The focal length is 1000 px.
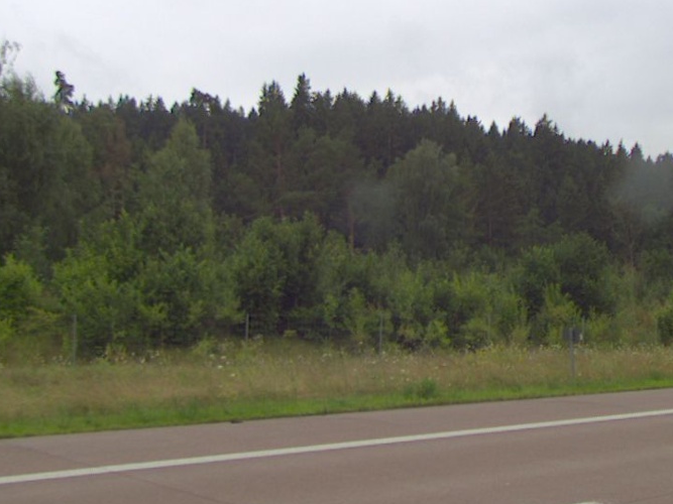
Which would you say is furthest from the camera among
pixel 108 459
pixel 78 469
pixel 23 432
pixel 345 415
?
pixel 345 415

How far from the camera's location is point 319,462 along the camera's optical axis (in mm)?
9708

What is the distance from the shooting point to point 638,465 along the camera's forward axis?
966cm

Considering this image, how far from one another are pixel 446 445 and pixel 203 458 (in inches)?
109

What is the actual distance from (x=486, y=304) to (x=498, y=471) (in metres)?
32.8

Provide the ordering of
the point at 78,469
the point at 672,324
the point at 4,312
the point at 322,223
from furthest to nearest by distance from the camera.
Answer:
1. the point at 672,324
2. the point at 322,223
3. the point at 4,312
4. the point at 78,469

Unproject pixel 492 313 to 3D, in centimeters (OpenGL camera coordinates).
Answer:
(647, -248, -4113)

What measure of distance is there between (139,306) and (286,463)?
23.1 metres

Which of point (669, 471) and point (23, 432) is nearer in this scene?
point (669, 471)

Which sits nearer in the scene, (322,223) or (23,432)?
(23,432)

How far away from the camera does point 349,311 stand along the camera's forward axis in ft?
132

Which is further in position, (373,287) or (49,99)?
(49,99)

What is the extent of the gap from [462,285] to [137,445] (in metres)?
31.9

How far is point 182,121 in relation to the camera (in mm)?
63752

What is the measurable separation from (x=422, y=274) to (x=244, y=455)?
30089mm

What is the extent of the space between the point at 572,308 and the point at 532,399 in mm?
27245

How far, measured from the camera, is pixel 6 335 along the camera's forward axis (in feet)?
97.0

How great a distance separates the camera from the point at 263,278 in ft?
121

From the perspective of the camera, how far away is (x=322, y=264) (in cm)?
3827

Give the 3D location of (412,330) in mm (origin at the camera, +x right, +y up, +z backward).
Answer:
(2792, -2783, -36533)

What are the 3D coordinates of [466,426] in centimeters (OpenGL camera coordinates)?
(168, -216, -1275)

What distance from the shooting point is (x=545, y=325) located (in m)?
44.8

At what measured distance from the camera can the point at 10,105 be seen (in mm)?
45397
